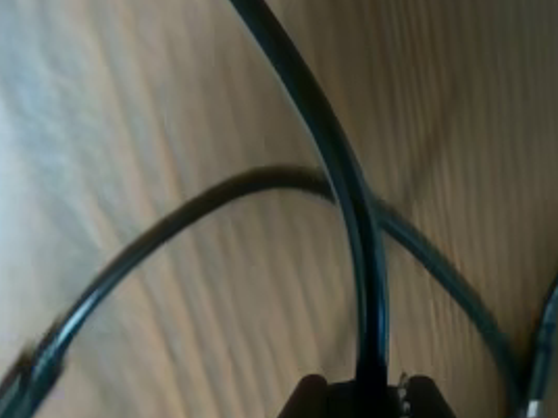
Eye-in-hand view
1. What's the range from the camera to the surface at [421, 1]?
about 17.2 centimeters
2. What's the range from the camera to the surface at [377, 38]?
about 17.3 centimeters
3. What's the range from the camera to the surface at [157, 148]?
about 16.7 centimeters
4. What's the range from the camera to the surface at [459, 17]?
about 17.6 centimeters
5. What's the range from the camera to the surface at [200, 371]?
about 18.9 centimeters
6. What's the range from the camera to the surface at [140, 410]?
about 18.8 centimeters
